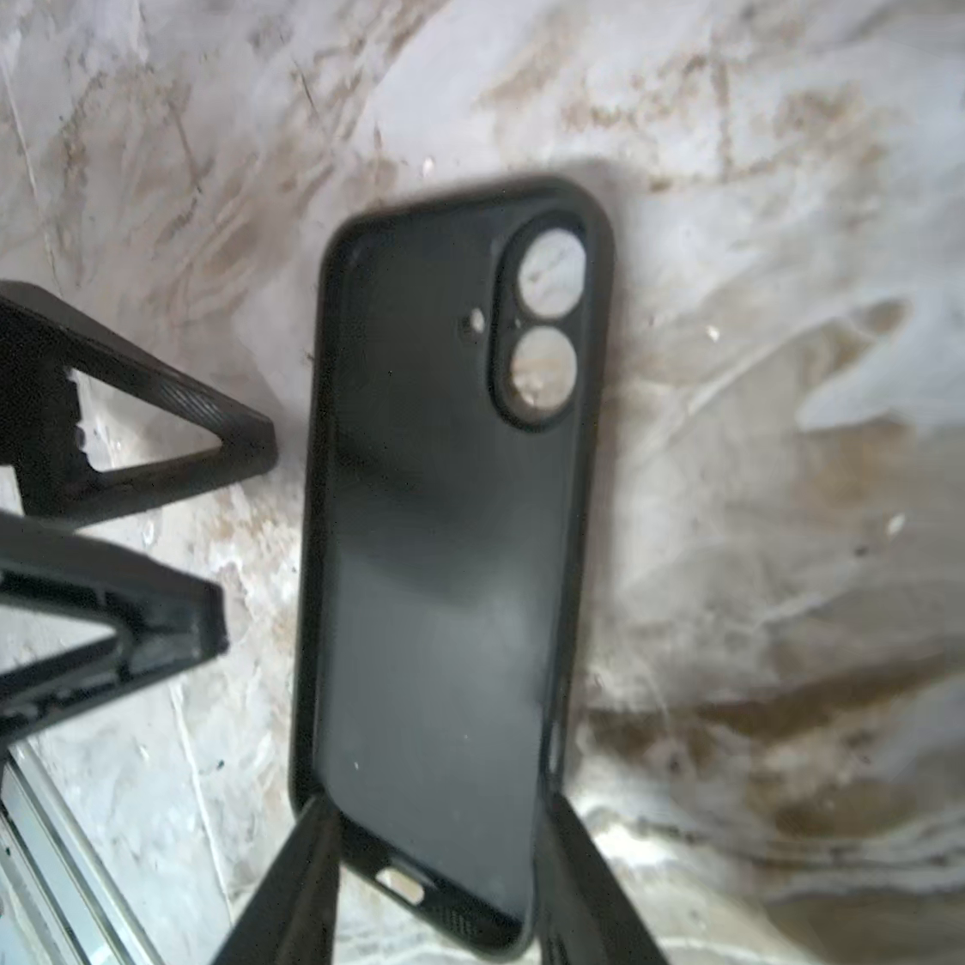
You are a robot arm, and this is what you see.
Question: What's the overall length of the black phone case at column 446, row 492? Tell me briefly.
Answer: My estimate is 15.3 cm.

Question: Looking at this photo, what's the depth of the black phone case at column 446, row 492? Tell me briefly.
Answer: Looks like 13.4 cm.

